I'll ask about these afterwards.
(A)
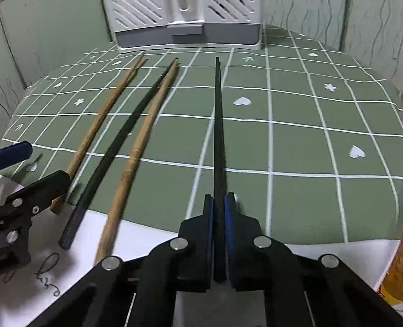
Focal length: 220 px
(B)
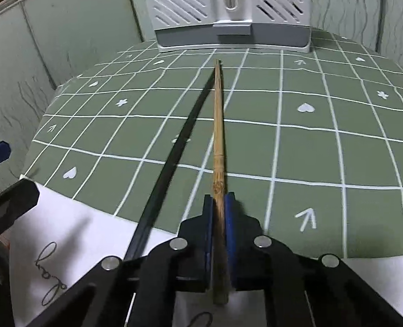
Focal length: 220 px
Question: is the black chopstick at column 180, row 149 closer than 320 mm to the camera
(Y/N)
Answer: Y.

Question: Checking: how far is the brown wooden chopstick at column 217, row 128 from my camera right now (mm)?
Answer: 167 mm.

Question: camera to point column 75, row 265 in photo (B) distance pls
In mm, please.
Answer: 115 mm.

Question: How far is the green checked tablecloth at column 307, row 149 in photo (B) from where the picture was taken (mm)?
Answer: 143 mm.

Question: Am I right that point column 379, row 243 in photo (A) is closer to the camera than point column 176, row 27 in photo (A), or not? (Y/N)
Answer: Y.

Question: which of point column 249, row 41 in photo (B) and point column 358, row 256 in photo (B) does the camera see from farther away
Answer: Point column 249, row 41 in photo (B).

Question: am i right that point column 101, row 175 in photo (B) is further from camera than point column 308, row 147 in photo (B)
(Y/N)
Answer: Y.

